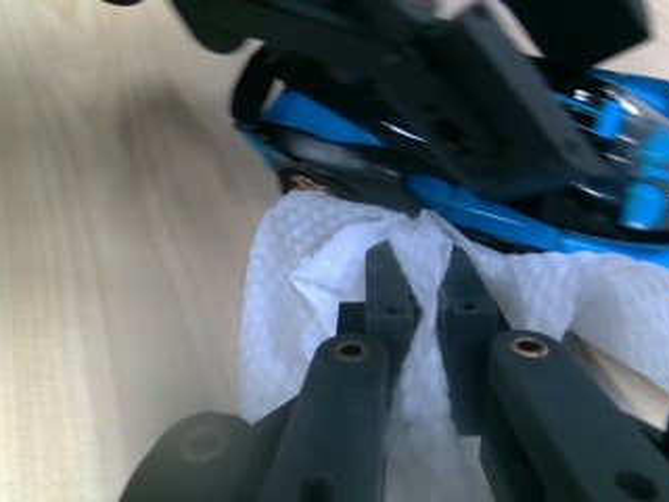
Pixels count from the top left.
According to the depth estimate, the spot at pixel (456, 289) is 0.075 m from the camera.
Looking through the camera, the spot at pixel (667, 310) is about 0.076 m away.
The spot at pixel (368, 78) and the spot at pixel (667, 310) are 0.067 m apart.
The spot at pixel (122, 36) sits 0.198 m from the camera.
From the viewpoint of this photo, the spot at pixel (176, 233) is 0.138 m away.
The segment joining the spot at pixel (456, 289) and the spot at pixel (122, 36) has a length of 0.192 m.
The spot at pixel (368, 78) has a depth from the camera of 0.078 m.
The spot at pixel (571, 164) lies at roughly 0.074 m from the camera.
